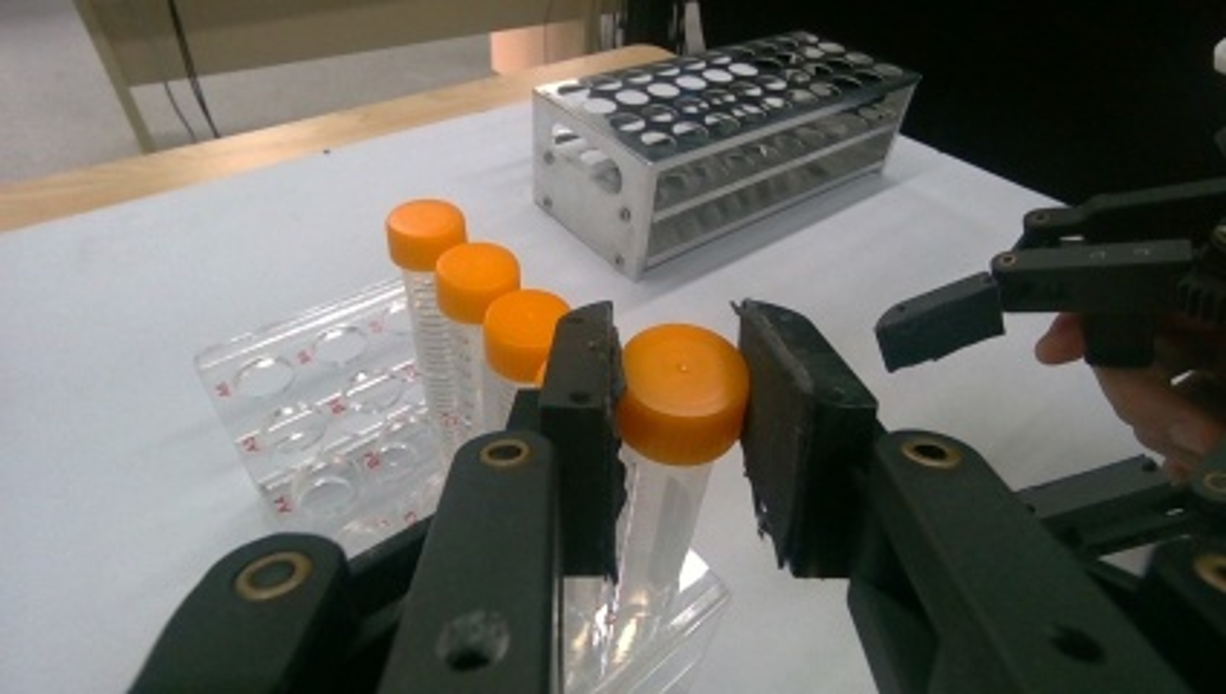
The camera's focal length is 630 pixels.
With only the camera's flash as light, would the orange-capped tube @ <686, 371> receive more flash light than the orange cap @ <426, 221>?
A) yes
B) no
A
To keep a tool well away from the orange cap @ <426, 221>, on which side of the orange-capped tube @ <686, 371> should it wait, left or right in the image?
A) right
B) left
A
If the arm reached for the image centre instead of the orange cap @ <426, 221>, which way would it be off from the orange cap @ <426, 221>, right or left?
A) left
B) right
B
